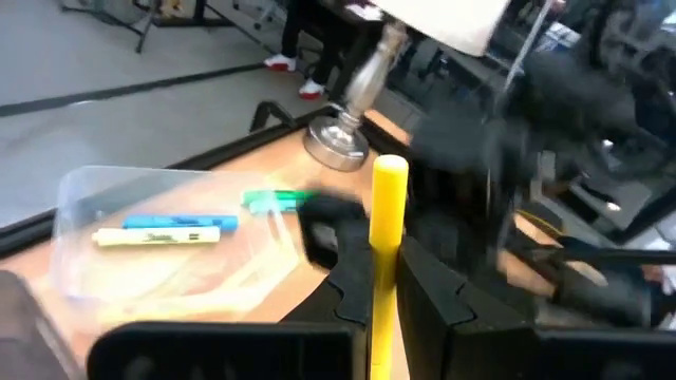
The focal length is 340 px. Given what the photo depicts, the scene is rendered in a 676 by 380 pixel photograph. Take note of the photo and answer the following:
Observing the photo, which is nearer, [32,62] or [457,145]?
[457,145]

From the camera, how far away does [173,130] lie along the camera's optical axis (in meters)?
1.839

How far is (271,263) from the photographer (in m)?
0.413

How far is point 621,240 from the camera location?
3.177 ft

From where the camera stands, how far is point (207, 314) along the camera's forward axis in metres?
0.347

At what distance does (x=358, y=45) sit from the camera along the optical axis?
214.0cm

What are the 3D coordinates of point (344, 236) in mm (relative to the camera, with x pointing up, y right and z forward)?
(-26, 2, 203)

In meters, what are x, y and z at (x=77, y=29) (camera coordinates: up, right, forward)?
(1.023, -1.638, 2.103)

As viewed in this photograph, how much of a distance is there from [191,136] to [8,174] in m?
0.767

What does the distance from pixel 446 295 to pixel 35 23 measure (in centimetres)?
279.5

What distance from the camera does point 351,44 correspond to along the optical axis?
2213mm

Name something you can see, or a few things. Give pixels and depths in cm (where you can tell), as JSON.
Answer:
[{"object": "clear container", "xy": [74, 201]}, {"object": "yellow marker", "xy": [390, 226], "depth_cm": 9.3}, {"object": "blue marker", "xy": [181, 223], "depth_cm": 39.3}]

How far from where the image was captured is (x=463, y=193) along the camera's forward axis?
18.6 centimetres

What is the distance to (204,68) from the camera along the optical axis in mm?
2425

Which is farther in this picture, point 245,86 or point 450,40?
point 245,86

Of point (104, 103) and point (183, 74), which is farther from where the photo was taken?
point (183, 74)

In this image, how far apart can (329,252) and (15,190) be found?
1576mm

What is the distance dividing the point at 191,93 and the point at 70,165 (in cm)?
90.2
